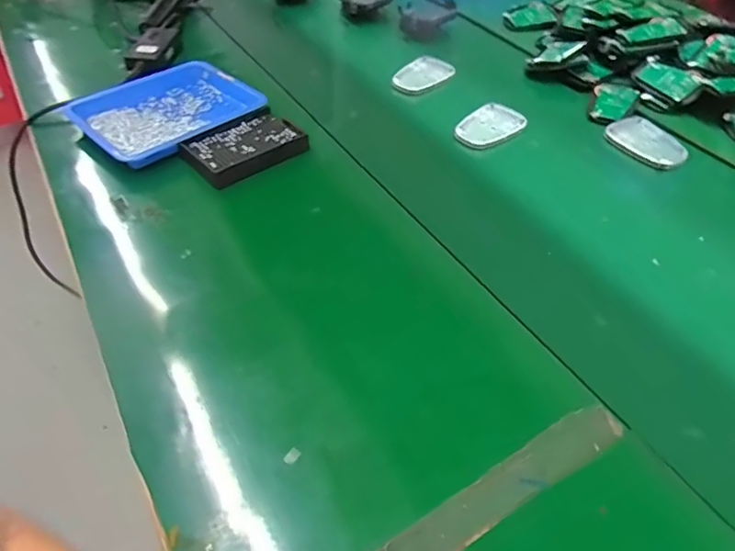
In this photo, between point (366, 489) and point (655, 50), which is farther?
point (655, 50)

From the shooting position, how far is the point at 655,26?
31.94 inches

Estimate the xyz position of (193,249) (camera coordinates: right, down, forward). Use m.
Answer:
(-0.183, -0.027, 0.536)

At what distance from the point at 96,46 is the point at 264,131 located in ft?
1.54

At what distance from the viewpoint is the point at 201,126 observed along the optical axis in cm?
68.2

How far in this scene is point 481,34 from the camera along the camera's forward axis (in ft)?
2.99

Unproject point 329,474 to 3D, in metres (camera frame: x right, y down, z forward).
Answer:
(-0.029, 0.149, 0.384)

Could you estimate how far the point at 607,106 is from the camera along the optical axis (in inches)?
29.44

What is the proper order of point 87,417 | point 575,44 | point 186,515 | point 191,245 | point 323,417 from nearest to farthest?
point 186,515
point 323,417
point 191,245
point 575,44
point 87,417

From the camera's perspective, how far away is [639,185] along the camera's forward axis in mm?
639

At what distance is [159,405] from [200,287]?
140 millimetres

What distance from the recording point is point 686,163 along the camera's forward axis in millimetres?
658

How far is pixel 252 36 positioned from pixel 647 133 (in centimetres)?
90.0

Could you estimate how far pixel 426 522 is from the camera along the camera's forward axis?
0.36 metres

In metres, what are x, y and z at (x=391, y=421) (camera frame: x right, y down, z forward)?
(0.020, 0.118, 0.414)

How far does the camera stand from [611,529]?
360mm

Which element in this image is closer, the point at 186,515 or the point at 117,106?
the point at 186,515

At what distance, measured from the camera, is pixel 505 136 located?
0.70m

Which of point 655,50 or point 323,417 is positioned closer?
point 323,417

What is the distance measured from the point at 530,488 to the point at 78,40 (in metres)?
1.01

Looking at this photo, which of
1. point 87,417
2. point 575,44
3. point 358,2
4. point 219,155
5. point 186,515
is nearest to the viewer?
point 186,515

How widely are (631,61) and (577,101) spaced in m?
0.12

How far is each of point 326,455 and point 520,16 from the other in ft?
2.92
